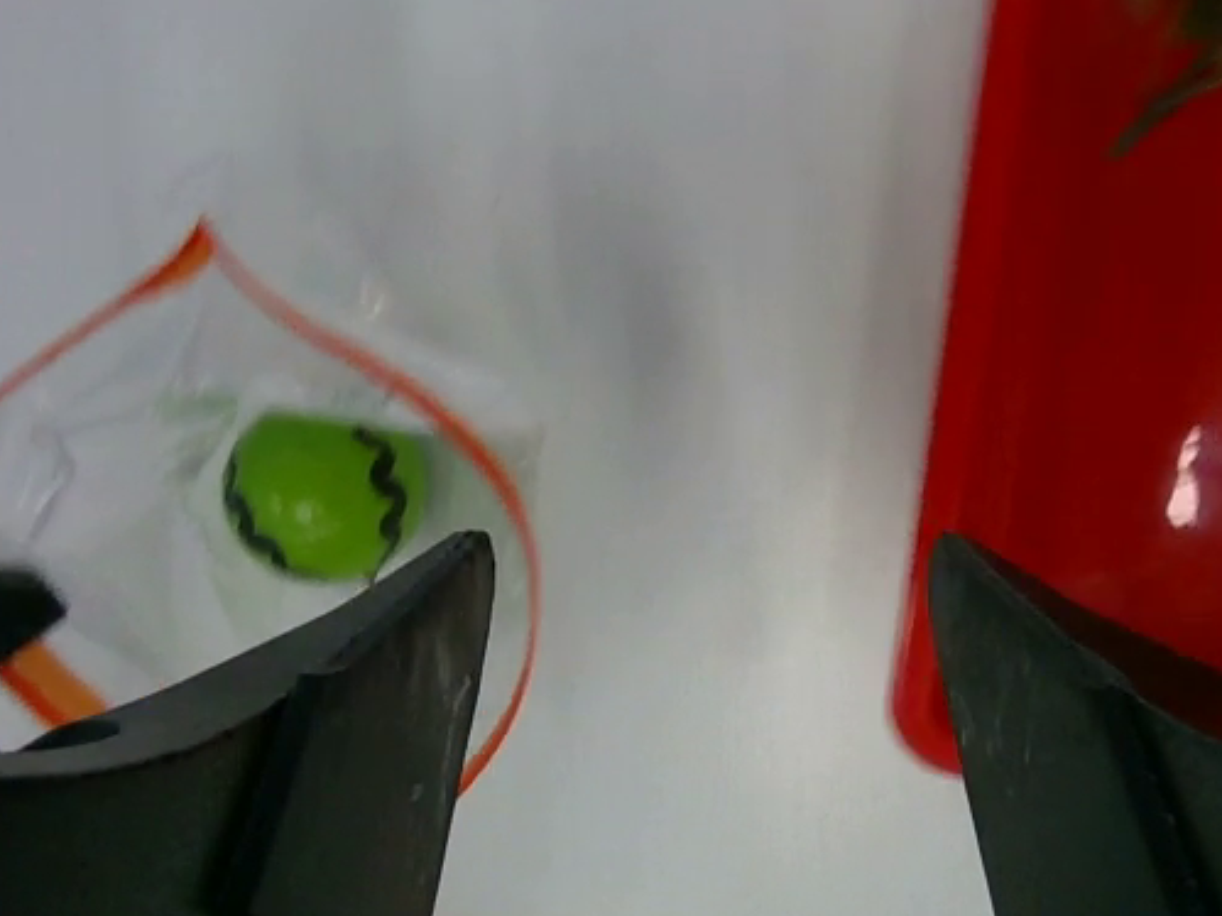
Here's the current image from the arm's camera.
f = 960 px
The distance between the camera and the green fruit comes out to 38.9 cm.
The distance between the camera and the red tray comes out to 32.0 cm.
Edge to edge, the green fruit spans 8.1 cm.
